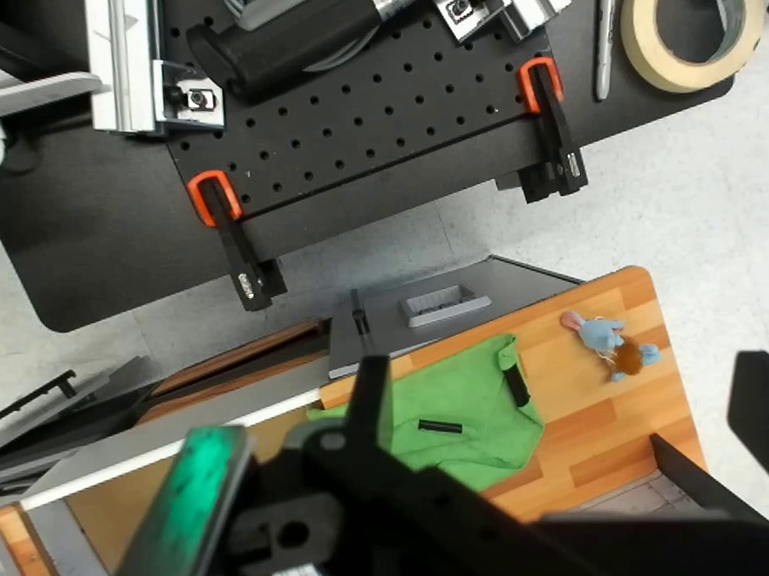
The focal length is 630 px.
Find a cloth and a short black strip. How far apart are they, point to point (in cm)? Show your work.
Cloth: at (456, 393), depth ≈ 68.6 cm
Short black strip: at (513, 373), depth ≈ 66.7 cm
Gap in the image plane ≈ 6.5 cm
Depth gap = 68.6 - 66.7 = 1.9 cm
Straight-line distance = √(gap in the image plane² + depth gap²) = √(6.5² + 1.9²) = 6.8 cm
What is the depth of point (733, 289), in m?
1.356
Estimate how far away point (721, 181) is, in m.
1.314
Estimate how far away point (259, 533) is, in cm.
11.0
